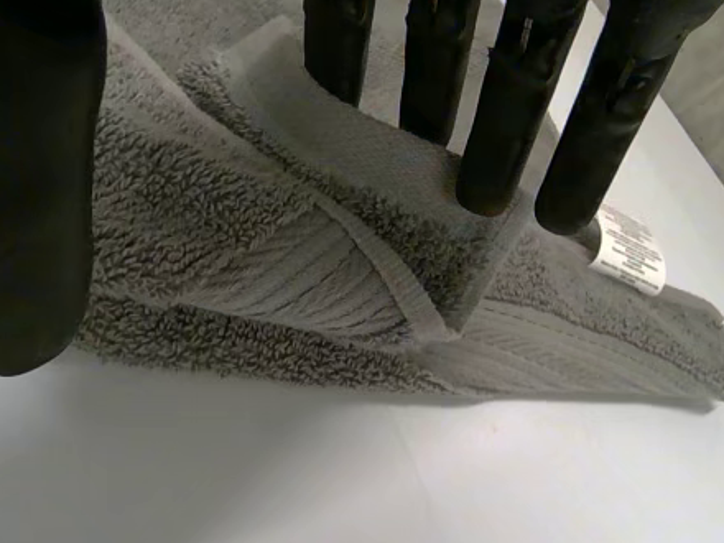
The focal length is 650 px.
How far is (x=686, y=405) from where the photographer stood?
12.52 inches

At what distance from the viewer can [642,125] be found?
0.595 meters

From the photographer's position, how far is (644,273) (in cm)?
30.0

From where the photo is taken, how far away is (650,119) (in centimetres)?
61.6

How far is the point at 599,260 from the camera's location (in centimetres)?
28.5

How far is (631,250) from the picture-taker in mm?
299

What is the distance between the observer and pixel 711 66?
2.097 ft
